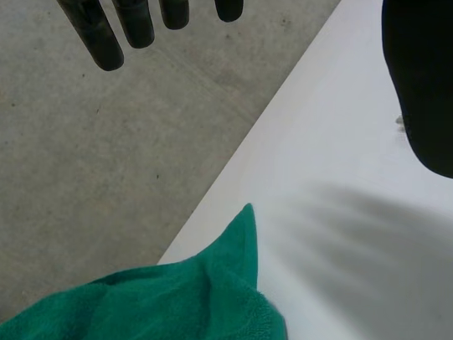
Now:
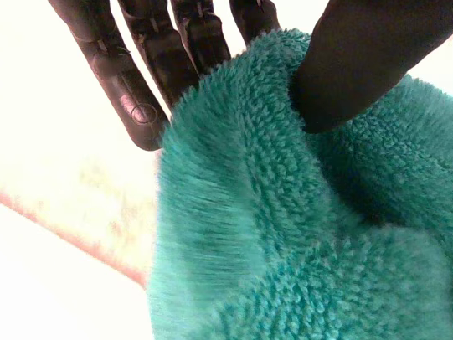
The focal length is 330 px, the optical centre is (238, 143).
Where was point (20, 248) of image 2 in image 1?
out of view
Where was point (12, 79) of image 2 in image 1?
out of view
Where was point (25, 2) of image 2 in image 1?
out of view
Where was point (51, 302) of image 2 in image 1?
out of view
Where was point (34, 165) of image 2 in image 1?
out of view
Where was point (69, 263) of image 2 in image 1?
out of view
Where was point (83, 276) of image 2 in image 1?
out of view
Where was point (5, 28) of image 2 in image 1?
out of view
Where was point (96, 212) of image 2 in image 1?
out of view
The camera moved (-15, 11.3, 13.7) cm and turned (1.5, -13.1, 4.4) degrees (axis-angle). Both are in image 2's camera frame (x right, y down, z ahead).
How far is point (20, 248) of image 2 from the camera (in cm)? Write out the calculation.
Same point in image 1: out of view, so can't triangulate
Depth by eye ≈ 41.7 cm
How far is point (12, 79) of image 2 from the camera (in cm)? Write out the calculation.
Same point in image 1: out of view, so can't triangulate
Depth by eye ≈ 47.3 cm
